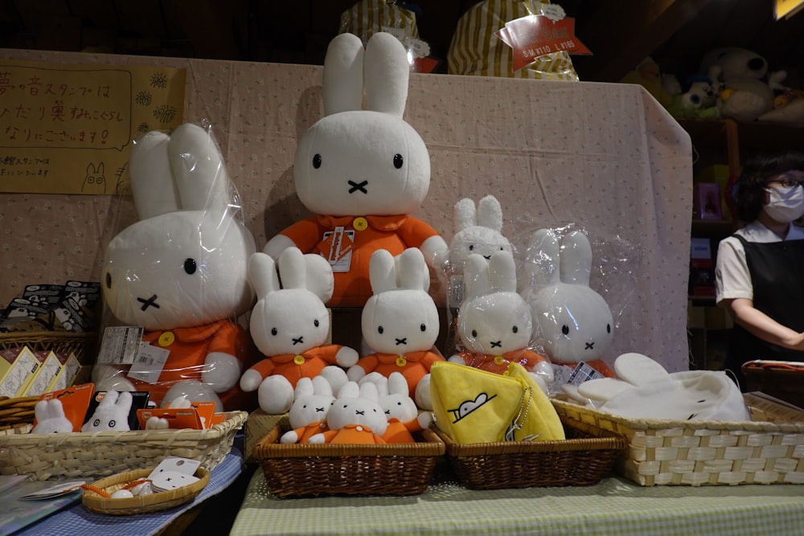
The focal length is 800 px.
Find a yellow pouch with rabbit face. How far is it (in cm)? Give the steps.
Pixel: (491, 405)
Edge pixels: (430, 390), (560, 423)
Size in pixels = sqrt((560 - 430)^2 + (423 - 390)^2) = 134 px
True size: about 17.5 cm
Distance from the camera = focal length * true size / size in pixels = 800 * 17.5 / 134 = 104.5 cm
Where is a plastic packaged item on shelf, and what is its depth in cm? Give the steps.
Pixel: (179, 277)
Edge pixels: (174, 398), (186, 123)
Size in pixels = sqrt((186 - 174)^2 + (398 - 123)^2) = 275 px
True size: about 45.7 cm
Distance from the camera = focal length * true size / size in pixels = 800 * 45.7 / 275 = 132.9 cm
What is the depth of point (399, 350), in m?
1.301
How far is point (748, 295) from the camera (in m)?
1.725
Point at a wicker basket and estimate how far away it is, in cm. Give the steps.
Pixel: (346, 467)
Edge pixels: (260, 464), (435, 465)
Size in pixels = sqrt((435 - 260)^2 + (465 - 464)^2) = 175 px
True size: about 21.6 cm
Distance from the camera = focal length * true size / size in pixels = 800 * 21.6 / 175 = 98.7 cm
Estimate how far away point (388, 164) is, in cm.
141.0
